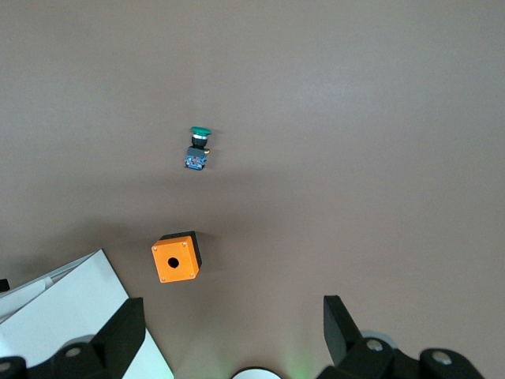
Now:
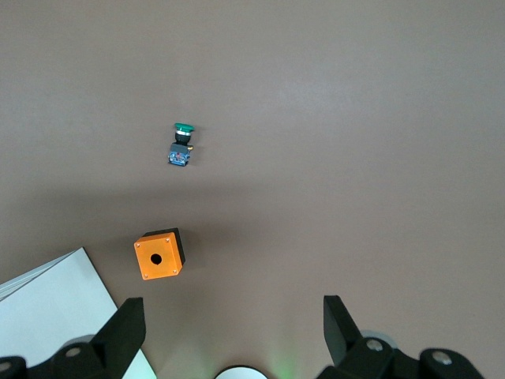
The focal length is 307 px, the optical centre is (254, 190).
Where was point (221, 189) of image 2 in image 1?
[238, 193]
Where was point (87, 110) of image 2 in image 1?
[105, 114]
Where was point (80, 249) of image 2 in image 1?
[99, 251]
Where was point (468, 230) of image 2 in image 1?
[493, 235]
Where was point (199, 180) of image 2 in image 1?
[215, 183]
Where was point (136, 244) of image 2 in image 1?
[153, 248]
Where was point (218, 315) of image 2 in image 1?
[234, 317]
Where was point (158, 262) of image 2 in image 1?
[176, 266]
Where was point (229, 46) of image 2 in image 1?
[246, 47]
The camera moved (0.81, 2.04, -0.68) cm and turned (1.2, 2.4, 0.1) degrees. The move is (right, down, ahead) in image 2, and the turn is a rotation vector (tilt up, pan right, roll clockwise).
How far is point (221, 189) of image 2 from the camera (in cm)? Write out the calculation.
Match in image 1: (238, 193)
Lens distortion: small
Without the rotation = (238, 193) rotated by (-1.2, -2.4, -0.1) degrees = (225, 199)
Parallax in y = 199 - 189 = 10 px
Pixels from centre = 199 - 190 = 9 px
Depth = (focal length · move down - pixels from centre · move ahead) / parallax = (307 · 2.04 - 9 · (-0.68)) / 10 = (626.28 - (-6.12)) / 10 = 632.4 / 10 = 63.2 cm
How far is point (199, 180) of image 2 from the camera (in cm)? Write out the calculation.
Match in image 1: (215, 183)
Lens distortion: small
Without the rotation = (215, 183) rotated by (-1.2, -2.4, -0.1) degrees = (202, 189)
Parallax in y = 189 - 180 = 9 px, too small to triangulate
Depth by eye ≈ 62.0 cm
